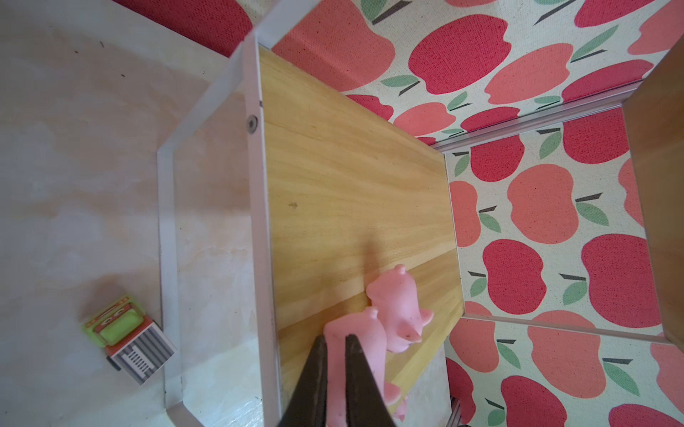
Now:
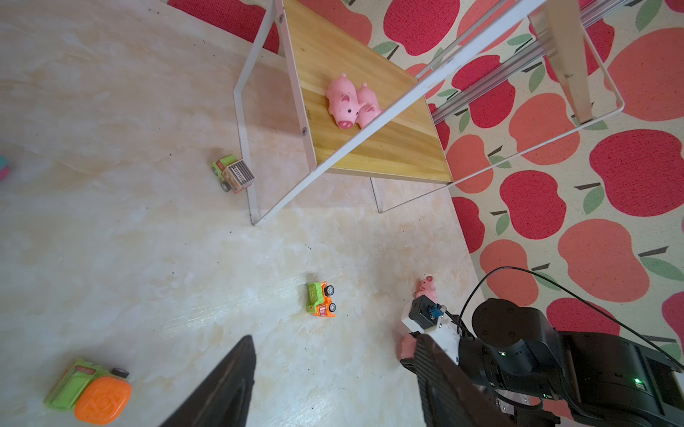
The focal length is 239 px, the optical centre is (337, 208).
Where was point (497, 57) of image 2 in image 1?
[517, 110]
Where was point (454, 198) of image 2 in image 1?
hidden
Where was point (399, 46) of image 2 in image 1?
[420, 82]
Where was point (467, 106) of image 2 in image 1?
[469, 149]
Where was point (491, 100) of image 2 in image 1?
[495, 151]
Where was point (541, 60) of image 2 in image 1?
[560, 126]
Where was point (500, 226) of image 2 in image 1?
[476, 288]
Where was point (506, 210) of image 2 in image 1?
[484, 274]
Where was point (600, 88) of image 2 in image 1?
[613, 180]
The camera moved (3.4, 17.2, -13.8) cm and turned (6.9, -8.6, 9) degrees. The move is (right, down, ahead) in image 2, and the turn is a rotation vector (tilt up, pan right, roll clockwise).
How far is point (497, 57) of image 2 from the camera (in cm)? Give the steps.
In image 1: (517, 110)
Lens distortion: small, but non-square pixels can throw off triangulation
Depth: about 67.8 cm
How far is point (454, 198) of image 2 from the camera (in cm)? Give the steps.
In image 1: hidden, so can't triangulate
Depth: about 84.5 cm
